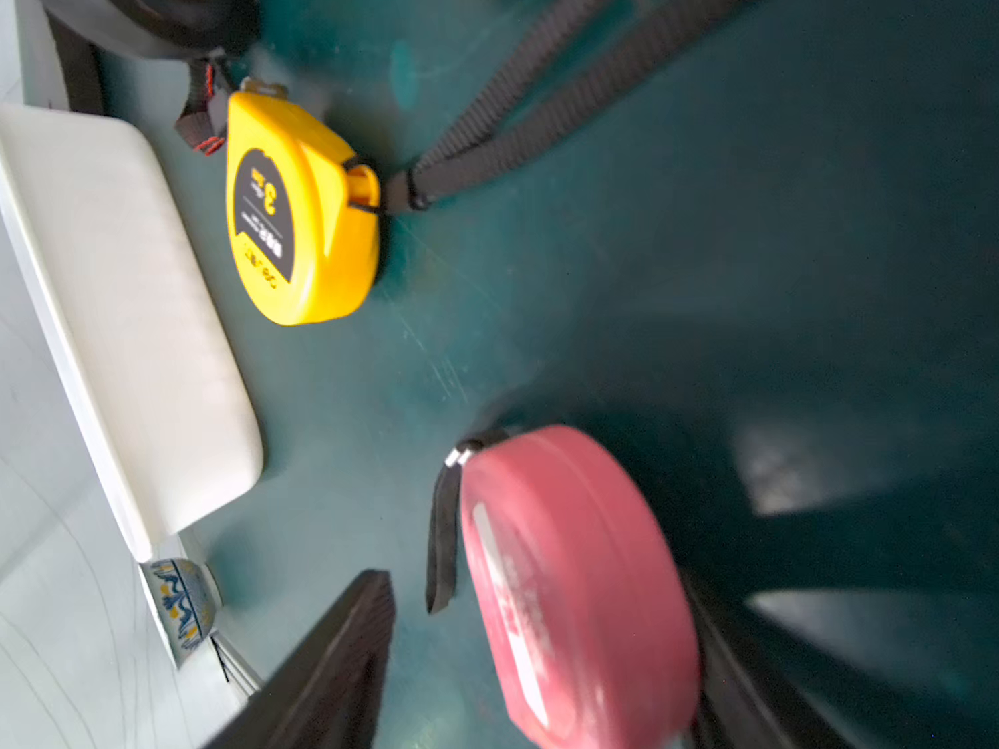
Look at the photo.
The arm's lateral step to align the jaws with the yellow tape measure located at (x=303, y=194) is 5.5 centimetres to the left.
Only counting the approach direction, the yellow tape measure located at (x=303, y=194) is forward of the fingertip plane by 5.8 centimetres.
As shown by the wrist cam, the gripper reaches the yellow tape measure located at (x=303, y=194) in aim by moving up.
